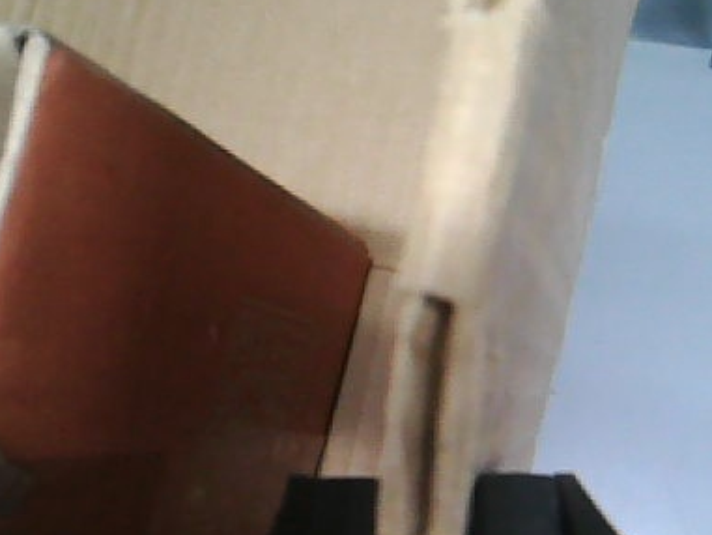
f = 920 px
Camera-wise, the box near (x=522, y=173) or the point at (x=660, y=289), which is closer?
box near (x=522, y=173)
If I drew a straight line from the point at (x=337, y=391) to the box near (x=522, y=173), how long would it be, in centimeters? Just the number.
17.4
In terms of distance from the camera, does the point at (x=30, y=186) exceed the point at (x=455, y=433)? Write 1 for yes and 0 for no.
1
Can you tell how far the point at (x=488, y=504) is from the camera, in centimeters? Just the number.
9.8
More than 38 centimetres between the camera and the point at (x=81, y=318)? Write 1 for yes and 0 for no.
0
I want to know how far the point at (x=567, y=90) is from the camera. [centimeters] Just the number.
14.0
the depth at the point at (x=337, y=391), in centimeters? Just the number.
27.5
